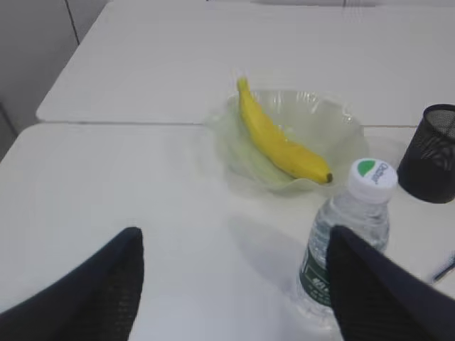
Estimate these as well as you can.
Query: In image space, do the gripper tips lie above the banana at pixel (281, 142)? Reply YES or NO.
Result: NO
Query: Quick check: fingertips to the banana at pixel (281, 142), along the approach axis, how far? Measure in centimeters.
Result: 35.9 cm
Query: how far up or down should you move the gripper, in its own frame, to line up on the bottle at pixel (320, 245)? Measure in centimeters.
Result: Down 9.9 cm
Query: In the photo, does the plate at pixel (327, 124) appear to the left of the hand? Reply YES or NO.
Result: NO
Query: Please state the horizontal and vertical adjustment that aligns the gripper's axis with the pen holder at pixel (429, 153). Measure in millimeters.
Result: Right 243 mm, down 76 mm
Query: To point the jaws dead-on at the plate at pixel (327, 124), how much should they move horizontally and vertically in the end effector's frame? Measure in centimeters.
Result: Right 14.6 cm, down 7.0 cm
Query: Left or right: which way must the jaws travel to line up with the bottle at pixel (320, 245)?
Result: Right
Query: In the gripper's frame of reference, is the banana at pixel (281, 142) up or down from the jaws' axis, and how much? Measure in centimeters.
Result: Down 8.0 cm
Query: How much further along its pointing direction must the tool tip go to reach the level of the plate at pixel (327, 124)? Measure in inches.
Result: 16.3 in
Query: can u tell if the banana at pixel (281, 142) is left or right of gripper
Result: Right
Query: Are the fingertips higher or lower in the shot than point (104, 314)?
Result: Higher
